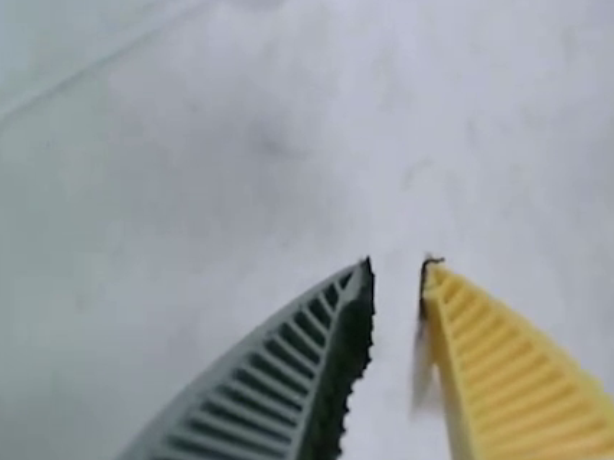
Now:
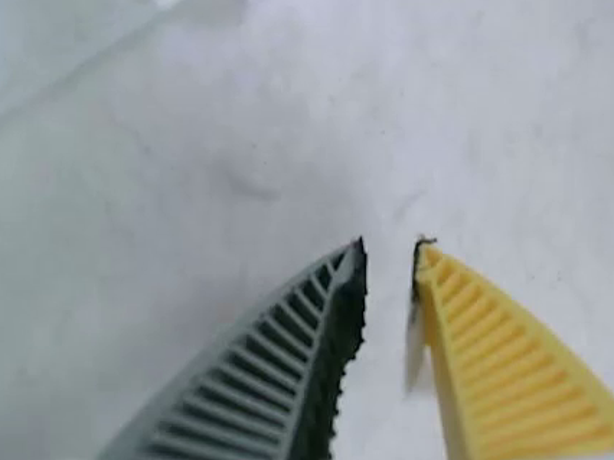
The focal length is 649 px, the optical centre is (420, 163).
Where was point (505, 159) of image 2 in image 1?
[496, 140]
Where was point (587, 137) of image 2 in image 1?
[565, 127]
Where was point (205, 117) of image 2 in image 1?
[245, 87]
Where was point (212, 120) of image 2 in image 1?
[251, 90]
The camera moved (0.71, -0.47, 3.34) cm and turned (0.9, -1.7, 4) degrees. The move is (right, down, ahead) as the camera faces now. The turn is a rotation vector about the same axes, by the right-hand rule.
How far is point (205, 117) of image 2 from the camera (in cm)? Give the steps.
Match in image 1: (245, 87)
Lens distortion: small
Corrected for the turn = (245, 87) rotated by (-0.9, 1.7, -4) degrees = (261, 109)
Shift in x = 261 - 205 = 56 px
Pixels from centre = 261 - 420 = -159 px
Depth = (focal length × move right - pixels from centre × move ahead) / shift = (649 × 0.71 - (-159) × 3.34) / 56 = (460.79 - (-531.06)) / 56 = 991.85 / 56 = 17.7 cm
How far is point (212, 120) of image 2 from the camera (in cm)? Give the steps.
Match in image 1: (251, 90)
Lens distortion: small
Corrected for the turn = (251, 90) rotated by (-0.9, 1.7, -4) degrees = (267, 112)
Shift in x = 267 - 212 = 55 px
Pixels from centre = 267 - 420 = -153 px
Depth = (focal length × move right - pixels from centre × move ahead) / shift = (649 × 0.71 - (-153) × 3.34) / 55 = (460.79 - (-511.02)) / 55 = 971.81 / 55 = 17.7 cm
